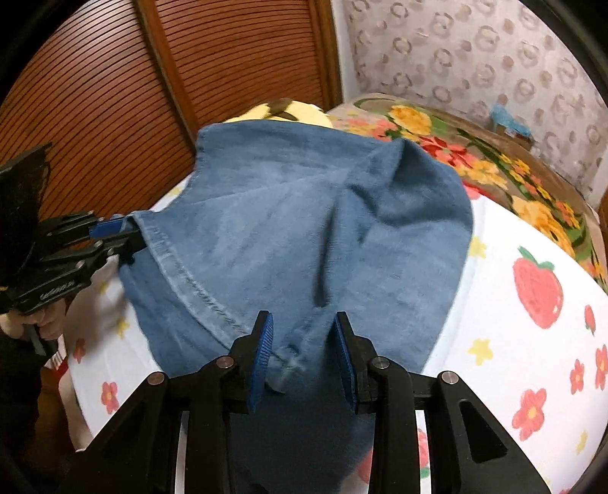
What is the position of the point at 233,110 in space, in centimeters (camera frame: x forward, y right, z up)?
(75.4, -27.0, 58.4)

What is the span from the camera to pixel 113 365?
0.666 ft

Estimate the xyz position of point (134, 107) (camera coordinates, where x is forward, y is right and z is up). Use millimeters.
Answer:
(489, -544, 491)

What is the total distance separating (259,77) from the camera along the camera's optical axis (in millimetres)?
745

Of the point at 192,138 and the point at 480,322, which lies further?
the point at 192,138

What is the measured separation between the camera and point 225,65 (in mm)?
609

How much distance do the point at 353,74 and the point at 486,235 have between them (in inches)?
78.70

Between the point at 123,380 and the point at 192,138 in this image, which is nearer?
the point at 123,380

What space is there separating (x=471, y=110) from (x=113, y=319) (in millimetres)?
2070

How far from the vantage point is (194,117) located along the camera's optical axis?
0.653 meters

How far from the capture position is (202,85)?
598 mm

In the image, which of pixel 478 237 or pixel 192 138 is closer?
pixel 478 237

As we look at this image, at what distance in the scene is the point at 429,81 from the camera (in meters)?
1.158

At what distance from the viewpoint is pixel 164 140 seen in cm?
64.3

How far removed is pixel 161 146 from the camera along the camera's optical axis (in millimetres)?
644

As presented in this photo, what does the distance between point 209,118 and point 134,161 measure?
1.026 feet

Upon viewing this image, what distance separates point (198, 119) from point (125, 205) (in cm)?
40.1
